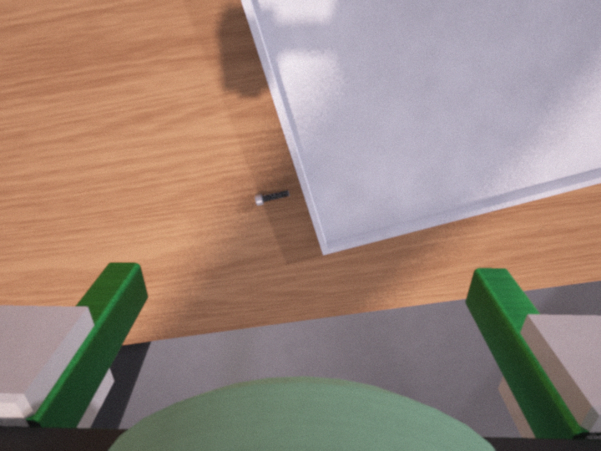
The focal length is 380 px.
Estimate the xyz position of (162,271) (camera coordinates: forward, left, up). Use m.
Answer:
(0.235, 0.085, -0.028)

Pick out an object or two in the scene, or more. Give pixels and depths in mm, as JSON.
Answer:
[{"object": "bolt", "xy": [270, 197], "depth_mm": 207}]

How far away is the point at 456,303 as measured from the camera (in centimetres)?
148.5

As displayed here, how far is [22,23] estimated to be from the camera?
16.5 cm

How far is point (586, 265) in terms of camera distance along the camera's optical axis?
0.809ft

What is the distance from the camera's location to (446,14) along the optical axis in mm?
167

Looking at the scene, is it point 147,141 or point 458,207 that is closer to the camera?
point 147,141

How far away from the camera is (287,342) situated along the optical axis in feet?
5.114

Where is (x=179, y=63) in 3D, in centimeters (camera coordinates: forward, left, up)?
(17.6, 5.5, 7.4)

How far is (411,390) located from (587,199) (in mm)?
1744

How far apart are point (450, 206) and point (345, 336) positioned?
141.5 cm

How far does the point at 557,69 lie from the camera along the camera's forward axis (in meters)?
0.181

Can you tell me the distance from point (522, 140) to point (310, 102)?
0.112 meters

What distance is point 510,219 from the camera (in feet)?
0.742

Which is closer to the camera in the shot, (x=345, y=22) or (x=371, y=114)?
(x=345, y=22)

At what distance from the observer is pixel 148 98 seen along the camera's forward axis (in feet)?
0.600

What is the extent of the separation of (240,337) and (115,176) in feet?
4.657

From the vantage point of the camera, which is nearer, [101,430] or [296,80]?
[101,430]
